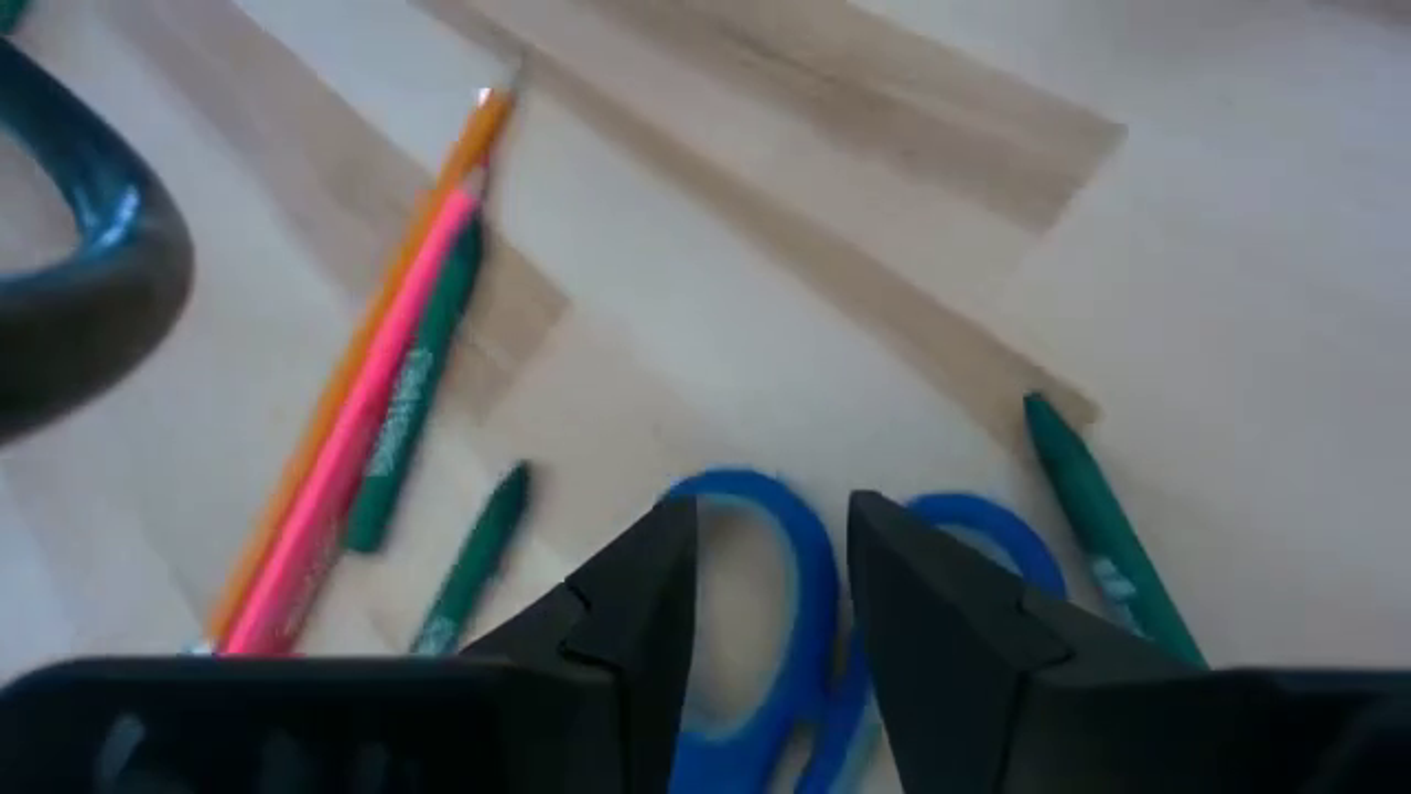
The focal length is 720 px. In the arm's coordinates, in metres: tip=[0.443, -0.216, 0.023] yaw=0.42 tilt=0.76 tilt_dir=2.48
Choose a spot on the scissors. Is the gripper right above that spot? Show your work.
Scissors: at (728, 757)
Spot straight below the gripper: (803, 538)
Offset right in the picture ≈ -0.015 m
Offset up in the picture ≈ -0.036 m
Picture right, in the arm's axes = (cos(yaw), sin(yaw)) = (cos(0.42), sin(0.42)) = (0.913, 0.408)
Picture up, in the arm's axes = (-sin(yaw), cos(yaw)) = (-0.408, 0.913)
Move = offset right · picture right + offset up · picture up = -0.015 · (0.913, 0.408) + (-0.036) · (-0.408, 0.913) = (0.001, -0.039) m
Goal = tip + move = (0.443, -0.216) + (0.001, -0.039) = (0.444, -0.255) m
Length of the move = √(0.001² + (-0.039)²) = 0.039 m
Lined up (within 0.02 m)? 0.039 ≥ 0.02, so no
